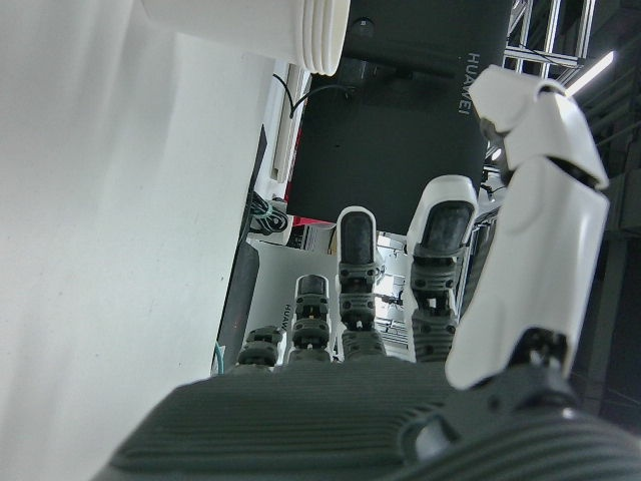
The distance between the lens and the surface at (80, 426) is 32.1 cm.
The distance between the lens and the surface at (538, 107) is 10.3 cm.
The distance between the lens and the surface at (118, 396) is 36.9 cm.
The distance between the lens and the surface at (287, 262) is 97.7 cm.
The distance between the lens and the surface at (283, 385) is 10.6 cm.
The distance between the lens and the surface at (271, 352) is 20.1 cm.
